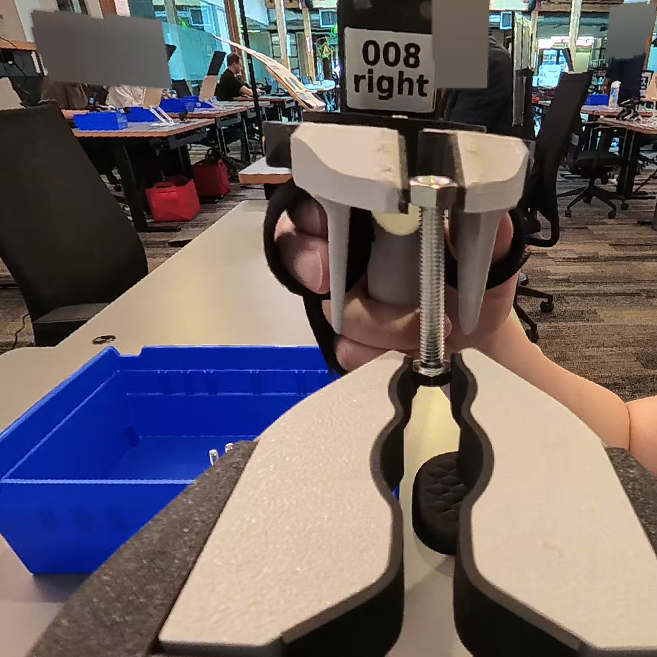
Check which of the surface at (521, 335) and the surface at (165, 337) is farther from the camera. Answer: the surface at (165, 337)
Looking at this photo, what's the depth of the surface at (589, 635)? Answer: 5.6cm
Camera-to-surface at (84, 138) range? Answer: 440.2cm
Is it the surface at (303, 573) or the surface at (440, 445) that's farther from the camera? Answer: the surface at (440, 445)
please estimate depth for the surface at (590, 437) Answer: 8.8cm
